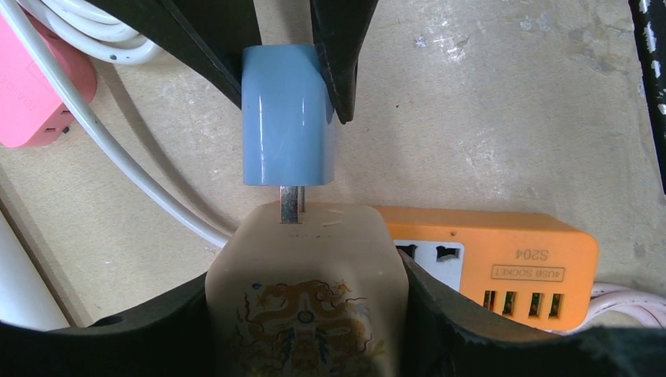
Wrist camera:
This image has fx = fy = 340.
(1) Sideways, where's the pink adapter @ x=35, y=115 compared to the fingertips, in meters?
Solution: Left by 0.129 meters.
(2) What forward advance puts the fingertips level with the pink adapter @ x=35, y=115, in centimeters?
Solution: 4.6 centimeters.
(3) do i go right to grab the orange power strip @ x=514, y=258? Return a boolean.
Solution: True
